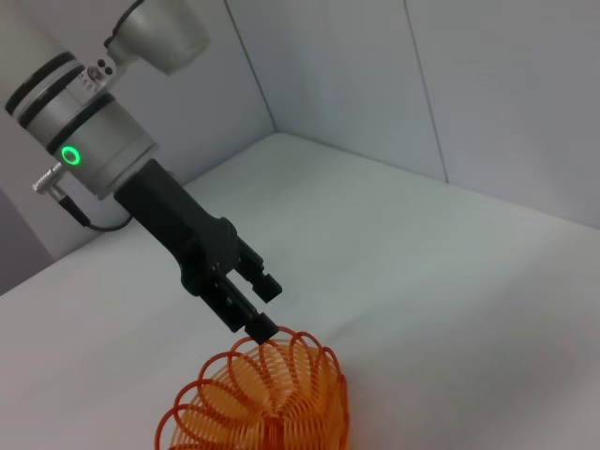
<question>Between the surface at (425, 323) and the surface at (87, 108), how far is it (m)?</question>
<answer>Approximately 0.293 m.</answer>
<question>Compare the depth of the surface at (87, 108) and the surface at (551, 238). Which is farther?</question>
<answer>The surface at (551, 238) lies farther out.</answer>
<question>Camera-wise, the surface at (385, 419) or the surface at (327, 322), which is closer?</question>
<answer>Going with the surface at (385, 419).</answer>
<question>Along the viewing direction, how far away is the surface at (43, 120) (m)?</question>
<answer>The depth is 0.344 m.</answer>
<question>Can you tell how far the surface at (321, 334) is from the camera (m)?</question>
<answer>It's about 0.490 m away.</answer>
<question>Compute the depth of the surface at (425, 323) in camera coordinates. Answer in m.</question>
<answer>Depth: 0.455 m.</answer>
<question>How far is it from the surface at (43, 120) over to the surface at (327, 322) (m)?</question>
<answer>roughly 0.277 m</answer>
